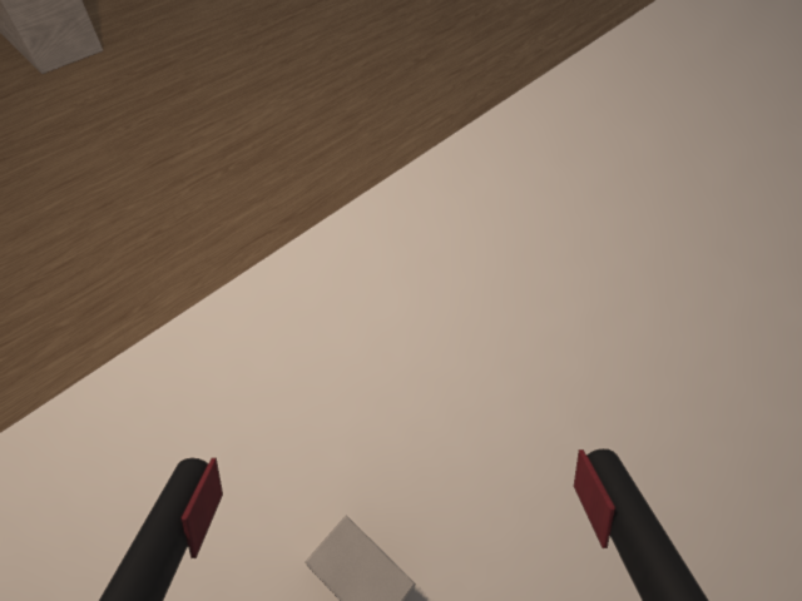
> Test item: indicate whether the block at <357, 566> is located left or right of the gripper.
left
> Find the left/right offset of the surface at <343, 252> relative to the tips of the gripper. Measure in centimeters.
left by 4
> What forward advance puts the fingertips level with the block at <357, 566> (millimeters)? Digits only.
87
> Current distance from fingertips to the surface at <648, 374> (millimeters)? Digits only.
316
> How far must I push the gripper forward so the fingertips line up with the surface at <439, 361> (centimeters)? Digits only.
22
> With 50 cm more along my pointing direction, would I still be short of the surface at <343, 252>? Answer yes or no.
No
